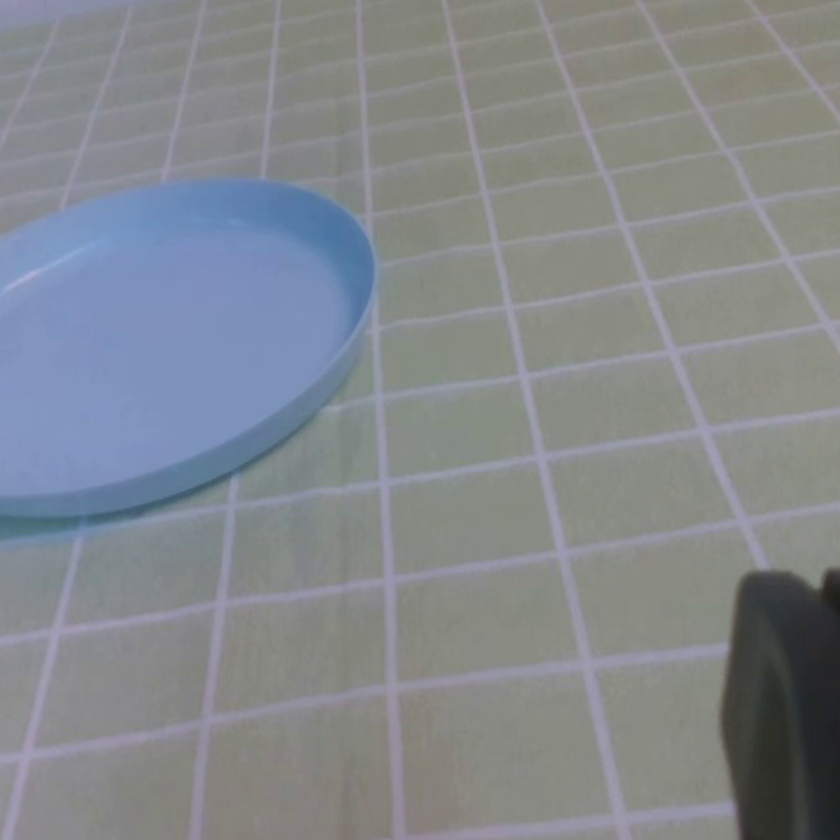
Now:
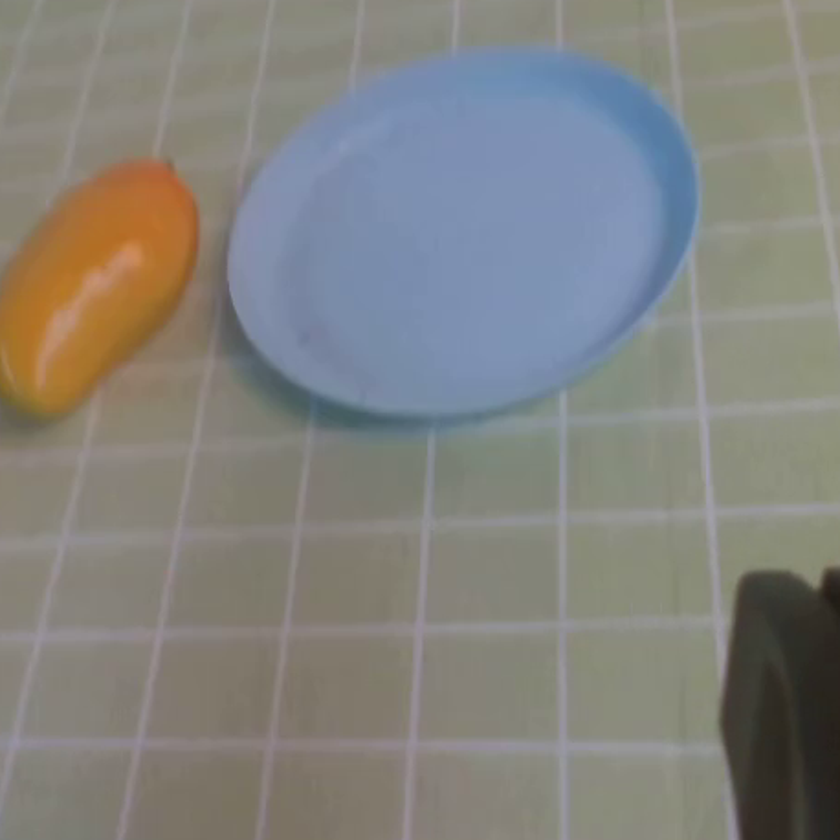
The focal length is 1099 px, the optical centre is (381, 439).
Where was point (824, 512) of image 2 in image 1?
[514, 567]
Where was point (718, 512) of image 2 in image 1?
[397, 580]
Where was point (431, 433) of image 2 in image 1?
[80, 534]
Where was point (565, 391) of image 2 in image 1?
[236, 478]
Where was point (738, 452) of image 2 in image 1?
[420, 517]
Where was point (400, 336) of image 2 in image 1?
[59, 444]
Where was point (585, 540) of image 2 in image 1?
[245, 625]
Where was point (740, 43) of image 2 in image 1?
[428, 181]
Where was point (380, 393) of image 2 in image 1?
[18, 491]
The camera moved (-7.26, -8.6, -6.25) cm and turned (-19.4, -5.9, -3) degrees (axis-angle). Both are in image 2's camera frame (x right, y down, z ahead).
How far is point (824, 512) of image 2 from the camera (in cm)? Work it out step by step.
In image 1: (514, 567)
Lens distortion: small
Without the rotation = (514, 567) rotated by (19.4, 5.9, 3) degrees = (638, 199)
Disparity in y = 199 - 512 = -313 px
Pixels from centre = 199 - 439 = -240 px
Depth = (focal length × move down - pixels from centre × move ahead) / disparity = (1099 × (-8.6) - (-240) × (-6.25)) / (-313) = (-9451.4 - 1500) / (-313) = -10951.4 / (-313) = 35.0 cm
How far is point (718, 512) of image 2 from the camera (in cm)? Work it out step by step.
In image 1: (397, 580)
Lens distortion: small
Without the rotation = (397, 580) rotated by (19.4, 5.9, 3) degrees = (515, 207)
Disparity in y = 207 - 512 = -305 px
Pixels from centre = 207 - 439 = -232 px
Depth = (focal length × move down - pixels from centre × move ahead) / disparity = (1099 × (-8.6) - (-232) × (-6.25)) / (-305) = (-9451.4 - 1450) / (-305) = -10901.4 / (-305) = 35.7 cm
